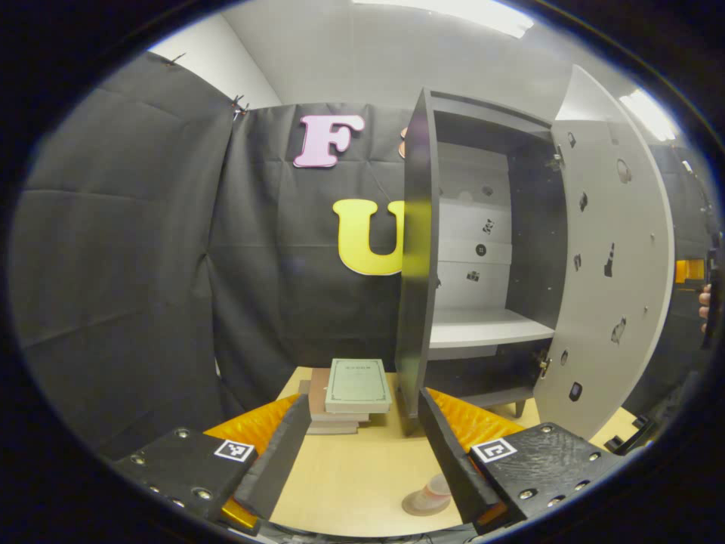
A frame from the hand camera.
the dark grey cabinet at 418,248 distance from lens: 52 centimetres.
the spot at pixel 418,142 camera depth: 50 centimetres.
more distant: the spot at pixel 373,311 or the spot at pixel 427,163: The spot at pixel 373,311.
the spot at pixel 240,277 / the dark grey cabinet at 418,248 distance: 68 centimetres.
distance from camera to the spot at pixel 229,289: 83 centimetres.
